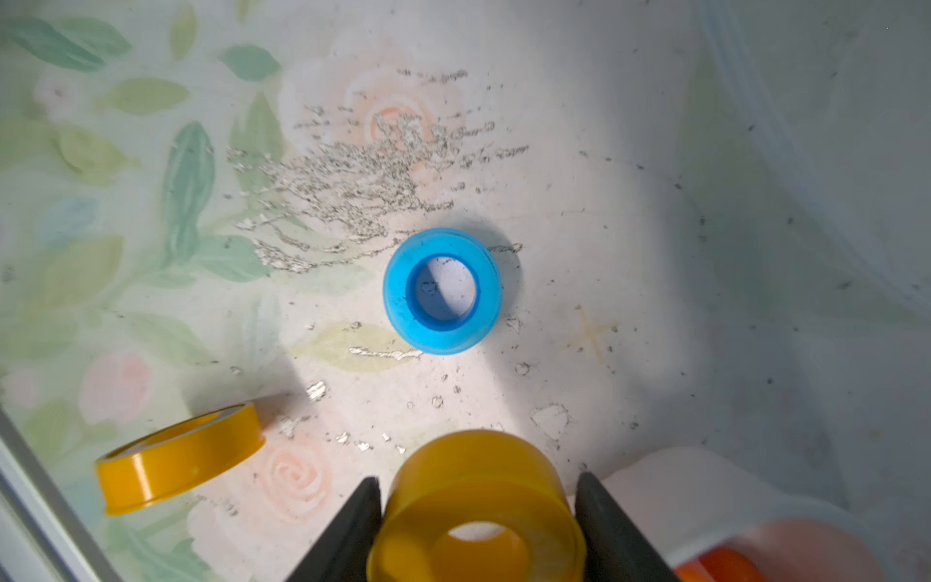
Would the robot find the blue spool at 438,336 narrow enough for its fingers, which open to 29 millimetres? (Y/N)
N
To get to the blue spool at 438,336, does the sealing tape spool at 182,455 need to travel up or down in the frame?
up
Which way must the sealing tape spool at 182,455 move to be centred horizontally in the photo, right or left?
right
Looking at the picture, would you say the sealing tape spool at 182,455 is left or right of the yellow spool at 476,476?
left
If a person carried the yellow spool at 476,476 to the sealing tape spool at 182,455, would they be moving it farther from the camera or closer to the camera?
farther
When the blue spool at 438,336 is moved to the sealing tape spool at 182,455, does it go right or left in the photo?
left
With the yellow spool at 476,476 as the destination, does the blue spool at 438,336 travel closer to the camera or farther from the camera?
closer
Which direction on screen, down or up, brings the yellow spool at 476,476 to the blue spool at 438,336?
up
